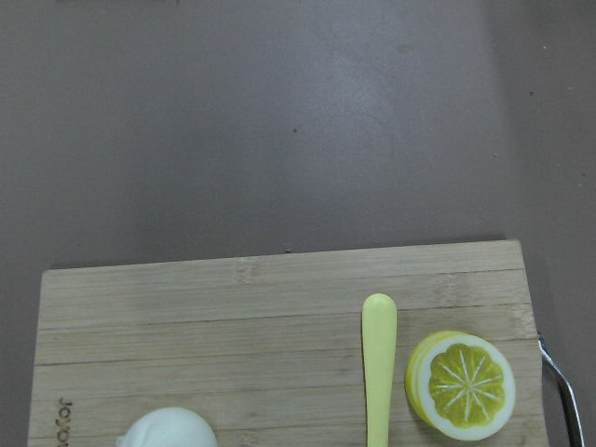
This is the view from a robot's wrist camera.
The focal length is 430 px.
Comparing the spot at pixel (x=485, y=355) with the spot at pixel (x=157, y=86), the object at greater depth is the spot at pixel (x=157, y=86).
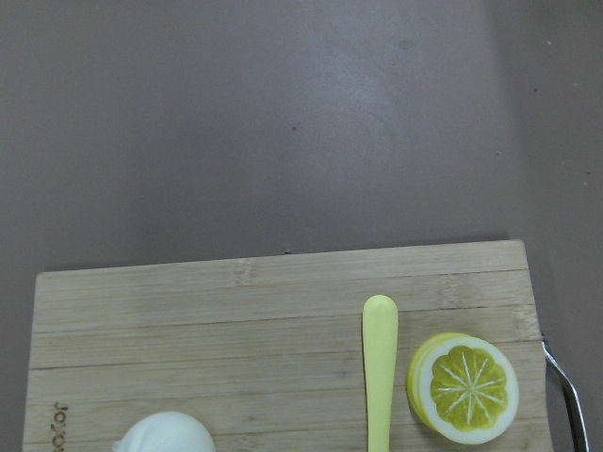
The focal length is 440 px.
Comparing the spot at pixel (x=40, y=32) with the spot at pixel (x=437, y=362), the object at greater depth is the spot at pixel (x=40, y=32).
